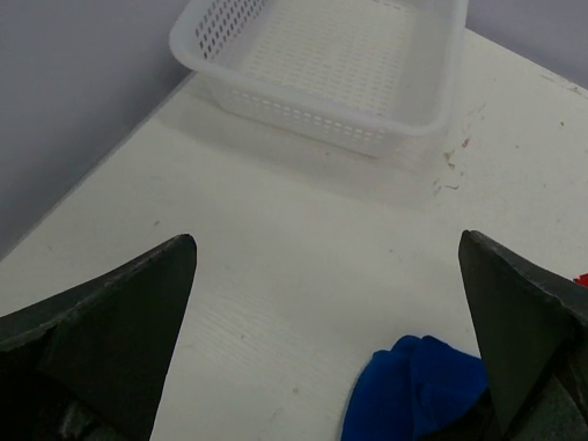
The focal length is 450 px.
1. The blue cloth at x=419, y=386 sideways from the fingers: how far, in millimeters? Answer in JSON. Positive means left.
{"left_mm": -64}
2. How far should the end effector advance along its axis to be level with the blue cloth at x=419, y=386, in millimeters? Answer in JSON.
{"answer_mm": 33}
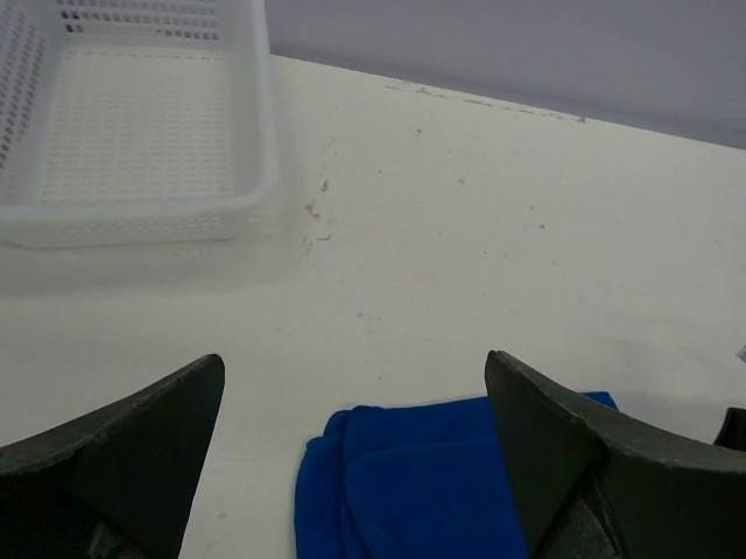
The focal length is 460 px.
3. The blue cloth at x=400, y=482 sideways from the fingers: how far, in millimeters? Answer in JSON. Positive means left.
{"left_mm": -24}
4. How far should the end effector advance along its axis to be level with the blue cloth at x=400, y=482, in millimeters? Answer in JSON.
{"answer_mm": 42}
